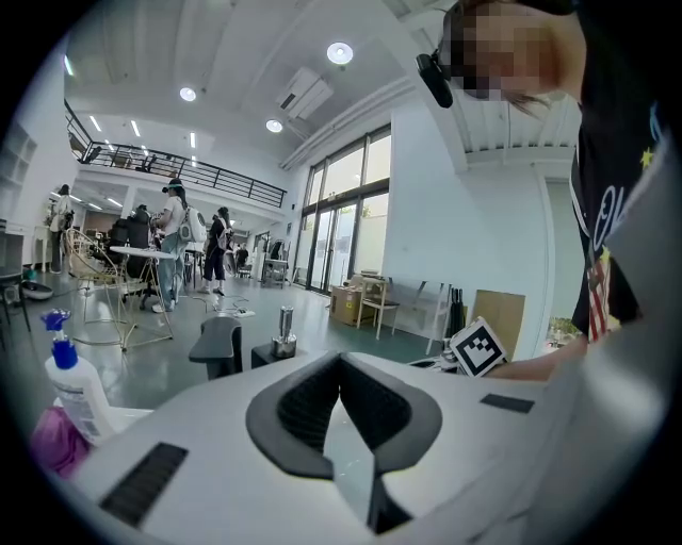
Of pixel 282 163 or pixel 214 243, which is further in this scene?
pixel 282 163

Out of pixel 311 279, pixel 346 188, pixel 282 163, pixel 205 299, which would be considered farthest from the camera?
pixel 282 163

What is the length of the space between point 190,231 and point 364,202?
326.6cm

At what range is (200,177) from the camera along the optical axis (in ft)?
12.44

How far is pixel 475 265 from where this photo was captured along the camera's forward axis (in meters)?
1.64

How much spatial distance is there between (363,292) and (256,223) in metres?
5.96

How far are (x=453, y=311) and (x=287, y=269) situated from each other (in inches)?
179.82

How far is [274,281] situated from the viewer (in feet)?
14.79

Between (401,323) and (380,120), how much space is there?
451.6cm

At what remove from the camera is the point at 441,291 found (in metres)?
1.41

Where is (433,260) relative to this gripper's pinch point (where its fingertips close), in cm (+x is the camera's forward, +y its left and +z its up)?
(192.8, -130.8, 15.1)

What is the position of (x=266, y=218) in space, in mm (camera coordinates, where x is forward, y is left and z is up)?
(5556, 2649, 1810)

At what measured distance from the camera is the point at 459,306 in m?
1.63

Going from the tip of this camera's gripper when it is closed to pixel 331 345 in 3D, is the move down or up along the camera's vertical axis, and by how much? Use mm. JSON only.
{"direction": "down", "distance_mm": 711}

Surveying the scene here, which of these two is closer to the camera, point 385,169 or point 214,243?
point 214,243

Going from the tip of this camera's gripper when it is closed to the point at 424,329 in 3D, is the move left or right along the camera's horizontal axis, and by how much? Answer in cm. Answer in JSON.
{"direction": "right", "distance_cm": 112.0}

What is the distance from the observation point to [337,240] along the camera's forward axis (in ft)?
13.12

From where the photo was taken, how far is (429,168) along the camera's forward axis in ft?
6.91

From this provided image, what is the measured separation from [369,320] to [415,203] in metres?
1.95

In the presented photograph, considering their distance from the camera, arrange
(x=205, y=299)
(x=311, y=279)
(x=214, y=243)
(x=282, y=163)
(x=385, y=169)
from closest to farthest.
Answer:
(x=205, y=299) → (x=214, y=243) → (x=385, y=169) → (x=311, y=279) → (x=282, y=163)

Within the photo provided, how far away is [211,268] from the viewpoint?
235.2cm

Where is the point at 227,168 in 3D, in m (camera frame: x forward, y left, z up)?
(4.260, 3.716, 3.321)

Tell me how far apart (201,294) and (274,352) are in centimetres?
311.6

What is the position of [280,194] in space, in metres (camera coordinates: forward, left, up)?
(5.751, 2.236, 2.853)

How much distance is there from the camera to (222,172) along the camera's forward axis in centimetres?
416.7

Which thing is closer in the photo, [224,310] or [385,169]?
[224,310]

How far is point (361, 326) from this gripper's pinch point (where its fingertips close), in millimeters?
2162
